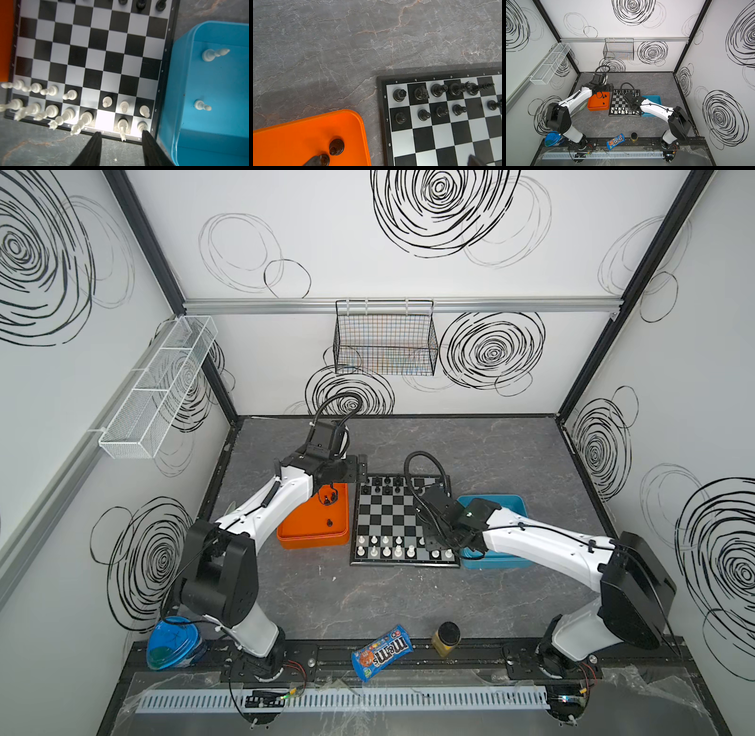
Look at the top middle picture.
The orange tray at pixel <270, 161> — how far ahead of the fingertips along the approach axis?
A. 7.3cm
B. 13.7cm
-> A.
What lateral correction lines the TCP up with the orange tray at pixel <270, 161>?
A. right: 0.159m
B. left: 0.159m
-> B.
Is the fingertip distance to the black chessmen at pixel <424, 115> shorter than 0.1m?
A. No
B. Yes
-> A.
